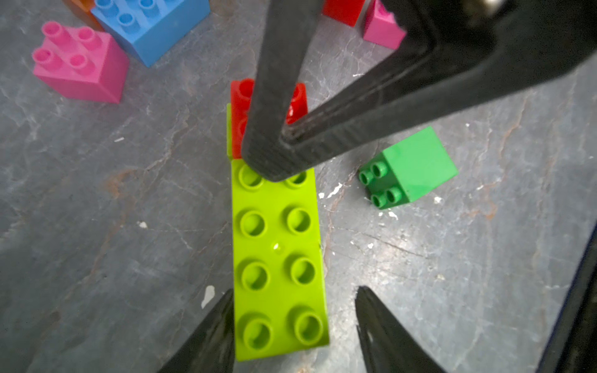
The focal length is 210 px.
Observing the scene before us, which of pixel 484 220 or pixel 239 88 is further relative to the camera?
pixel 484 220

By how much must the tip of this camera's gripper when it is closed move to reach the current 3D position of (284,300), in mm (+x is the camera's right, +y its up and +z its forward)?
(-4, 14, -24)

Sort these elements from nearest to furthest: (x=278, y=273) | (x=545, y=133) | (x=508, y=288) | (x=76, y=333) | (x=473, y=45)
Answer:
(x=473, y=45) < (x=278, y=273) < (x=76, y=333) < (x=508, y=288) < (x=545, y=133)

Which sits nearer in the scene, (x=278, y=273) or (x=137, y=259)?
(x=278, y=273)

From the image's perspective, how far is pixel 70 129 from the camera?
12.7cm

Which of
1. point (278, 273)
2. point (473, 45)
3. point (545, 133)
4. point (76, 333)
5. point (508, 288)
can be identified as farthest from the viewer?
point (545, 133)

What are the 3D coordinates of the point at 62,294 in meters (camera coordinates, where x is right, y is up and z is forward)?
(-0.123, -0.053, 0.110)

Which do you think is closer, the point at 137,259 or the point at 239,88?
the point at 239,88

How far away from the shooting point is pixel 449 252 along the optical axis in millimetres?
147

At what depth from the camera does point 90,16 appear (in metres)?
0.13

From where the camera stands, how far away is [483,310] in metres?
0.14

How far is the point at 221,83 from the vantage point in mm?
148

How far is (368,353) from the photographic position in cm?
8.3

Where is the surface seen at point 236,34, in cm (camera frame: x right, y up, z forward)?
(-4.6, 10.8, 15.9)

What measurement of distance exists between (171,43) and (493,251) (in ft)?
0.88

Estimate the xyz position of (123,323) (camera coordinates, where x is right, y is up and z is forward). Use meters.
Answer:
(-0.092, -0.068, 0.111)

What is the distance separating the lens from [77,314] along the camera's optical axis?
0.11 meters

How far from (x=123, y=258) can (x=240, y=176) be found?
3.77 inches

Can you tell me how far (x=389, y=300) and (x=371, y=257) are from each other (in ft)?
0.09

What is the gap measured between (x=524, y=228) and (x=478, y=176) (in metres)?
0.05

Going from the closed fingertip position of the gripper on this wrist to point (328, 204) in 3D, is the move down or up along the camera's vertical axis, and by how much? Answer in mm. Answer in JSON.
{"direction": "up", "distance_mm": 40}

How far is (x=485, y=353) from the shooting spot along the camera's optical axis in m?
0.14

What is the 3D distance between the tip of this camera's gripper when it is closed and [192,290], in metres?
0.06

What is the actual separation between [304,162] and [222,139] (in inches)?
3.67

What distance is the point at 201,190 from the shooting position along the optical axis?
131 millimetres

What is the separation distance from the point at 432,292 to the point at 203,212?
0.16 metres

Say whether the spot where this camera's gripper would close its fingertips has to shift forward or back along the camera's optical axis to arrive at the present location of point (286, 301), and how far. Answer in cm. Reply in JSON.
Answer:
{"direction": "back", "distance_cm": 2.4}
